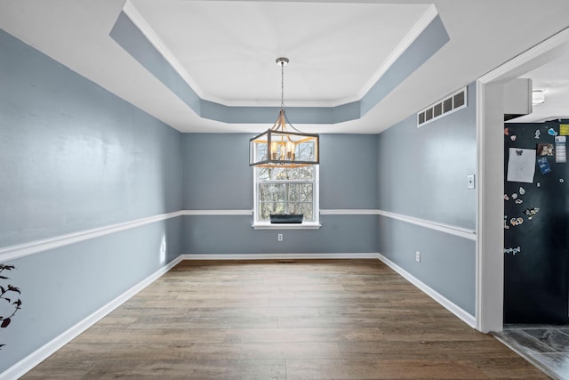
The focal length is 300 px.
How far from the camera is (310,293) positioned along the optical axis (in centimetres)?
346

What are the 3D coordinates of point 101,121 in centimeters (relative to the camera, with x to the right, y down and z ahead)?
(-176, -66, 288)

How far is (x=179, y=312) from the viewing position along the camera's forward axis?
9.75 feet

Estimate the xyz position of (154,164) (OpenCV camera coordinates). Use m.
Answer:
(-1.76, -0.35, 4.02)

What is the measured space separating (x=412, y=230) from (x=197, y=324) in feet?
9.31

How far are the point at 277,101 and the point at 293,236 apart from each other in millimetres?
2265

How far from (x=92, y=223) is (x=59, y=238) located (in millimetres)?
414

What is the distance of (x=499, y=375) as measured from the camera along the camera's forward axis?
200cm

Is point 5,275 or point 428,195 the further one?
point 428,195

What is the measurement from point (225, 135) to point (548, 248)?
14.5ft

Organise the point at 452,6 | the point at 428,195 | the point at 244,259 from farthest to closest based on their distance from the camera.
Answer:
the point at 244,259
the point at 428,195
the point at 452,6

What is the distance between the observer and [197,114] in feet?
13.1

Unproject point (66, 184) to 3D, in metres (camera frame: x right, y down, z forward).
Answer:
(-1.76, -0.04, 2.40)

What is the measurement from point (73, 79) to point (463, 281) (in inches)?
154

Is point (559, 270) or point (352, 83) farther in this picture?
point (352, 83)

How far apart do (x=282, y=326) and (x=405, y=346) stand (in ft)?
3.36

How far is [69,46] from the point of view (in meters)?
2.08

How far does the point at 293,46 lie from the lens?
2732 millimetres

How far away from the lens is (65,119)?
2.41 meters

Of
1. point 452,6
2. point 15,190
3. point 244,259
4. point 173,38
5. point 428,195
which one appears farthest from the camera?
point 244,259

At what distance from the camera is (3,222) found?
6.18 feet

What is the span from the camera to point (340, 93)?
13.6ft
